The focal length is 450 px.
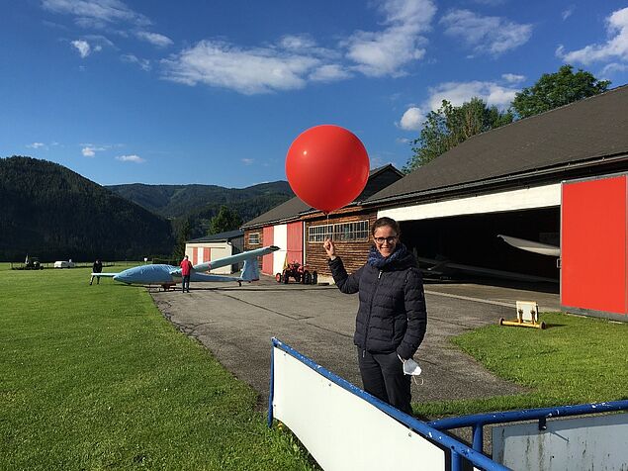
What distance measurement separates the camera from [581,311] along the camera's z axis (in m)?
10.8

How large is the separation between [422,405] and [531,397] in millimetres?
1300

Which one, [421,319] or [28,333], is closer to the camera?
[421,319]

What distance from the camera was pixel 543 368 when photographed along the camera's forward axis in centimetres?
639

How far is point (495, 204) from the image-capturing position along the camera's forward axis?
13789 mm

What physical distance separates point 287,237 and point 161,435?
86.1ft

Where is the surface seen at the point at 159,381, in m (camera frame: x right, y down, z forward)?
(-2.01, 1.90, 5.91)

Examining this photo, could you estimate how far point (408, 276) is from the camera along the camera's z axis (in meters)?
3.38

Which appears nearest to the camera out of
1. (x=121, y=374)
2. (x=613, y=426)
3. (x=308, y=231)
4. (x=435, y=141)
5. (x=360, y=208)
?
(x=613, y=426)

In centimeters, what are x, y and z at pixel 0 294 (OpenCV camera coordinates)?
(-1350, 253, 1955)

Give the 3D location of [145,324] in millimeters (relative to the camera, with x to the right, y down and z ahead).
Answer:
(-3966, 2088, 10703)

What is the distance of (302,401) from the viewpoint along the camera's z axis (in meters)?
3.95

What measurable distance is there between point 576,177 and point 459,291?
310 inches

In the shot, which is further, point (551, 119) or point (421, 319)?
point (551, 119)

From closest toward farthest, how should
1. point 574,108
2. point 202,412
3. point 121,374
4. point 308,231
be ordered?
1. point 202,412
2. point 121,374
3. point 574,108
4. point 308,231

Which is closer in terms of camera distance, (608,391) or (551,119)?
(608,391)

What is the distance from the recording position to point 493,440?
8.87 ft

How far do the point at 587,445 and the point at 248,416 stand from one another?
310 cm

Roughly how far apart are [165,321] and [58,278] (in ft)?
78.8

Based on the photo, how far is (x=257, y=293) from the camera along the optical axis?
748 inches

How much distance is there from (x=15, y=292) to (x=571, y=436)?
23179mm

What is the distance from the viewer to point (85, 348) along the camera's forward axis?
26.2ft

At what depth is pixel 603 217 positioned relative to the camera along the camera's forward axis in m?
10.3
